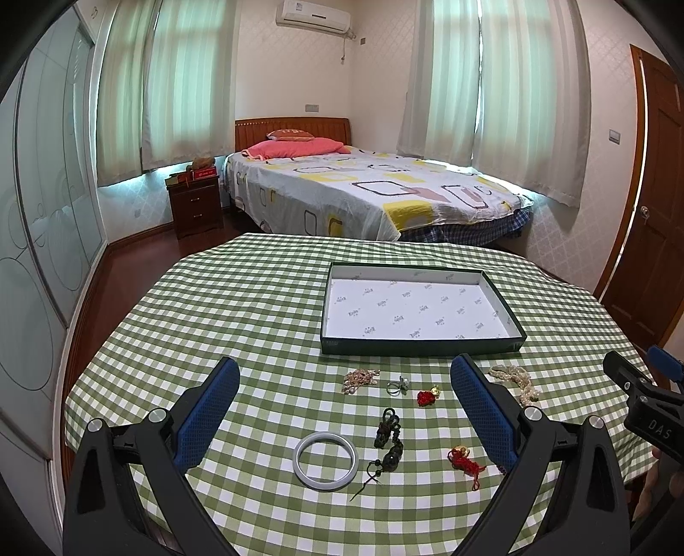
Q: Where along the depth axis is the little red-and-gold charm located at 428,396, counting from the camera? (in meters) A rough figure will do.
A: 0.30
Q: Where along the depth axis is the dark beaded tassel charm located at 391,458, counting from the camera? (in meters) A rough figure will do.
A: 0.23
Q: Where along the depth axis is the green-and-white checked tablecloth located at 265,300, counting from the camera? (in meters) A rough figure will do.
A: 0.46
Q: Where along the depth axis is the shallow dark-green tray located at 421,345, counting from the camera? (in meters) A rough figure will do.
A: 0.35
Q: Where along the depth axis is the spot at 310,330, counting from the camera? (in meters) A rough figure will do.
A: 0.40
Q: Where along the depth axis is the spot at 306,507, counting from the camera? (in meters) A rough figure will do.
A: 0.19
